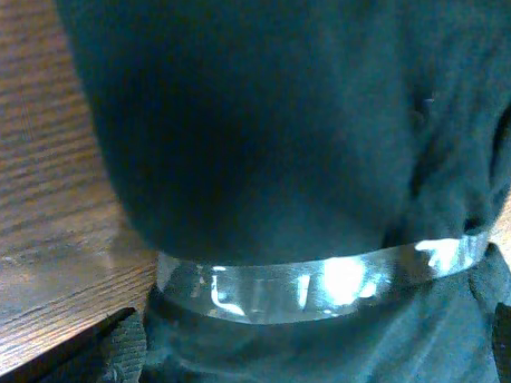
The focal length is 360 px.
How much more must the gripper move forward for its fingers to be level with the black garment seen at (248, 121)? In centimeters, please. 2.9 centimeters.
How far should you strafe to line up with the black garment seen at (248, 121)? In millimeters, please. Left 16 millimeters.
